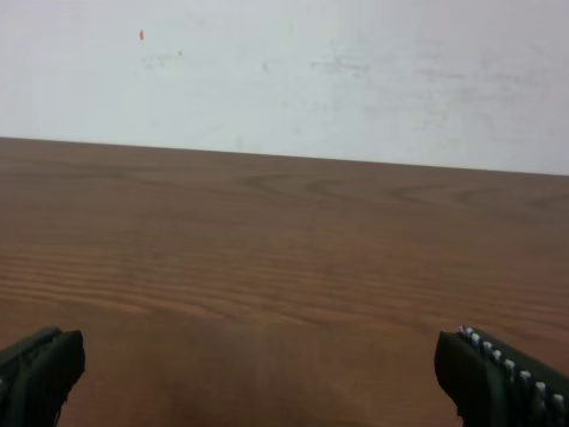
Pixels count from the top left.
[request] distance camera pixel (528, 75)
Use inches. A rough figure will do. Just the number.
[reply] 22
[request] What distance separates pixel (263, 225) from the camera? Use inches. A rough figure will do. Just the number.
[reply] 17
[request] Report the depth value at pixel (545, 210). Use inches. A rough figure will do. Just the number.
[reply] 21
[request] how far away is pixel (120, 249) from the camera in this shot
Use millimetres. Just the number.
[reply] 381
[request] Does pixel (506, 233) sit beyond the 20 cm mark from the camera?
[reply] Yes
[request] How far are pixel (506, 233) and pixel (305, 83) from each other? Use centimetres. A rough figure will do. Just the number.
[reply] 33
